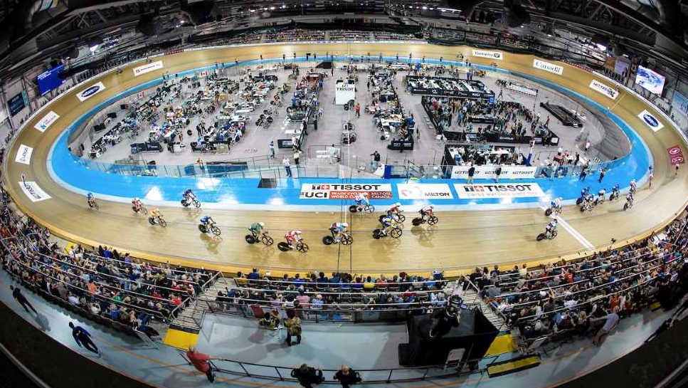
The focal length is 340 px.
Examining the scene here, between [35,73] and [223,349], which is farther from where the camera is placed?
[35,73]

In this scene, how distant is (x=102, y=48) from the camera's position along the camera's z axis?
3269cm

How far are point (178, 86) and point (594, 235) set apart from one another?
39463mm

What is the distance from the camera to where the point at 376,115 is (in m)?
30.0

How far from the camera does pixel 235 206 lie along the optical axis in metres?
16.6

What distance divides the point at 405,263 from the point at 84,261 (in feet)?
38.4

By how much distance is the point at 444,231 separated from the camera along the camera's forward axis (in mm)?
15125

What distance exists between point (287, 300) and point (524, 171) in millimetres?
16299

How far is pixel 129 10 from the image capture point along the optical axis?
24.1 metres

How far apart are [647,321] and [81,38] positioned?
31117 mm

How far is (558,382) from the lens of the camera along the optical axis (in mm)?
6945

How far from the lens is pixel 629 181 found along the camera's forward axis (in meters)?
19.4

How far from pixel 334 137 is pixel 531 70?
27.5m

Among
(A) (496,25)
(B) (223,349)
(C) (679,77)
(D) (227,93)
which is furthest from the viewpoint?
(D) (227,93)

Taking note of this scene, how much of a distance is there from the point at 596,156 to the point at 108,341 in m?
31.6

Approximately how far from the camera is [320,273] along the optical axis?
1137cm

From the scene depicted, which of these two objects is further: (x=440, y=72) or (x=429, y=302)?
(x=440, y=72)

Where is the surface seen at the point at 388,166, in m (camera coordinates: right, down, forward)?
(2.47, -1.56, 19.08)

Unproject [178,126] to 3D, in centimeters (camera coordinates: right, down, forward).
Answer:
(-1397, -570, 2869)

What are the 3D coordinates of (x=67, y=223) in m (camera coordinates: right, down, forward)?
(-12.94, 1.40, 15.95)

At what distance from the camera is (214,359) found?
22.0 ft

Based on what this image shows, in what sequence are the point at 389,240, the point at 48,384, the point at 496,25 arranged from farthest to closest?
the point at 496,25 > the point at 389,240 > the point at 48,384

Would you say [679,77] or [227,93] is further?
[227,93]
